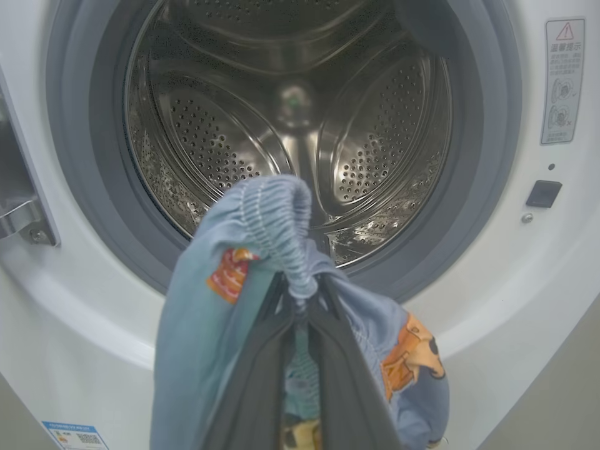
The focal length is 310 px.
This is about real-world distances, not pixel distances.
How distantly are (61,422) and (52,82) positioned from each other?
371 millimetres

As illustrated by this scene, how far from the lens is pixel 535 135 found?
20.3 centimetres

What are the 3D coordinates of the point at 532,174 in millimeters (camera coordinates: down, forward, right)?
(-37, 218, 171)

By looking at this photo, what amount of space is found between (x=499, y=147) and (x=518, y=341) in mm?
200

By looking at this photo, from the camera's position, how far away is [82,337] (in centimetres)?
27.4

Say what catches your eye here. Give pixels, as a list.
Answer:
- drum (260,112)

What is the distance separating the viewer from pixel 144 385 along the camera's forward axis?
313mm

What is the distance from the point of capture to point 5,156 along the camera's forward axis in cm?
19.9

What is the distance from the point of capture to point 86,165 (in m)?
0.210

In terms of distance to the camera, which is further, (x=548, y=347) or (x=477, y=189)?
(x=548, y=347)

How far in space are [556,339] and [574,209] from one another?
0.478 ft

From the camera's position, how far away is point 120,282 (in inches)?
10.45

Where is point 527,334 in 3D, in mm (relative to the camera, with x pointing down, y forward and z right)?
(105, 283, 215)

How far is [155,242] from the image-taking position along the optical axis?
27.1 centimetres

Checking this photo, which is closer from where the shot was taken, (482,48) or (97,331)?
(482,48)

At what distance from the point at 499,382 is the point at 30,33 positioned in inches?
19.16

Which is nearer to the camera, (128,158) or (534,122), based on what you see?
(534,122)

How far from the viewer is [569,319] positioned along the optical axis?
0.275 metres
